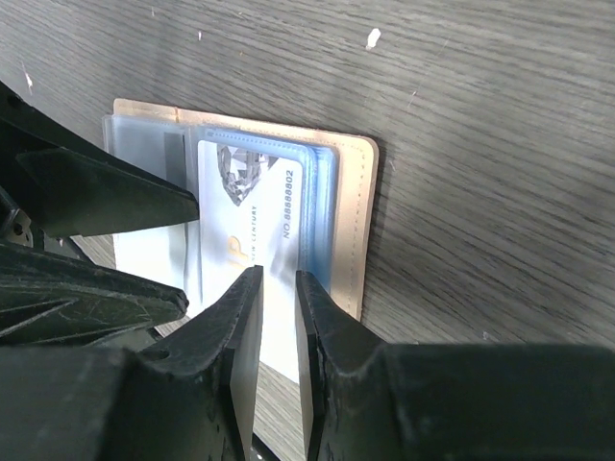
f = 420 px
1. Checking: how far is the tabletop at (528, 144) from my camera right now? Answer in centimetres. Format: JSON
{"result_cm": 10.6}
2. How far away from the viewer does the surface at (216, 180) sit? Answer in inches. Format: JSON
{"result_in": 6.7}
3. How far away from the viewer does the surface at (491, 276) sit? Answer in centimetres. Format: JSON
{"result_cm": 11.9}
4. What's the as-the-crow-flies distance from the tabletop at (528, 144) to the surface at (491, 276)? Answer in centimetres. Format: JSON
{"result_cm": 3.7}
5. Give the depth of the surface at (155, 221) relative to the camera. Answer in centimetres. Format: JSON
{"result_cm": 18.4}
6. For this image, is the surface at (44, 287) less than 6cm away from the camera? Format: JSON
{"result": false}
